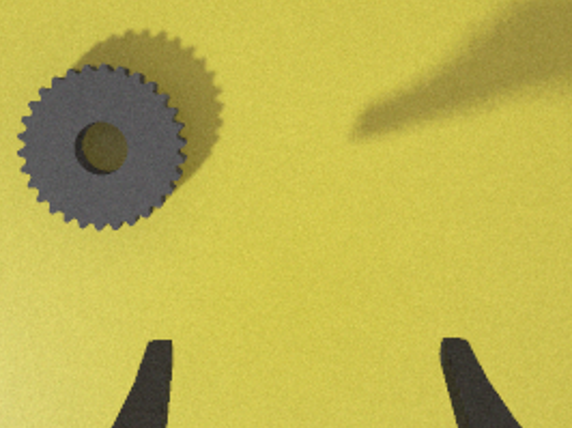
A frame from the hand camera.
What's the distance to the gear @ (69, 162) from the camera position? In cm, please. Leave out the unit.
17.1
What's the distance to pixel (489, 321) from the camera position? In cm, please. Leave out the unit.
19.3
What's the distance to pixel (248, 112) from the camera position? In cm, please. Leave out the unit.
18.2
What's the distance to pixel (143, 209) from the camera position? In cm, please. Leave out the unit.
17.3
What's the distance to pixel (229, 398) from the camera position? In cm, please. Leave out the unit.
19.2
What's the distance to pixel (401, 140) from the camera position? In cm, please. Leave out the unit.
18.5
